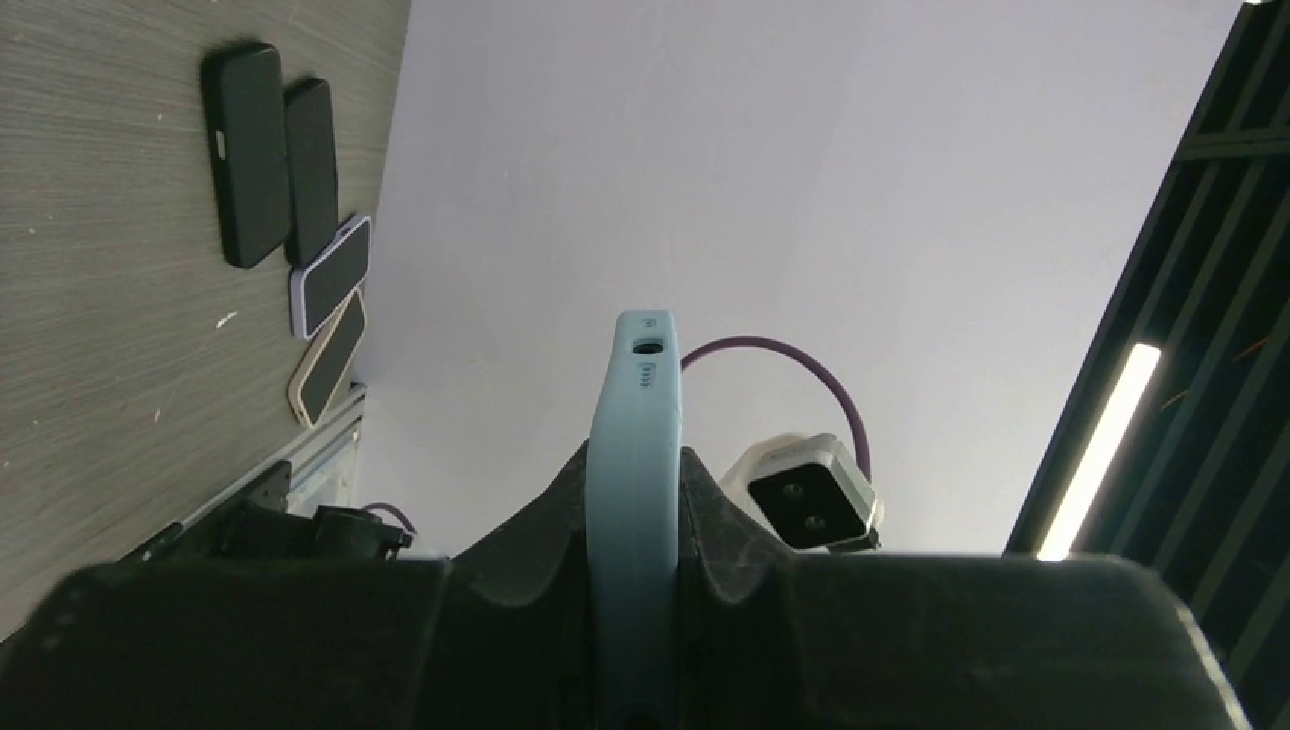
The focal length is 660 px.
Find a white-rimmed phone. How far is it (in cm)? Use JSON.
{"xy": [333, 274], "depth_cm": 64.7}
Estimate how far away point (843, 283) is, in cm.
83.3
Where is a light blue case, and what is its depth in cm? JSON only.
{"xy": [633, 449], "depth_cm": 9.8}
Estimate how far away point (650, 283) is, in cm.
82.2
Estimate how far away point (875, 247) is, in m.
0.82
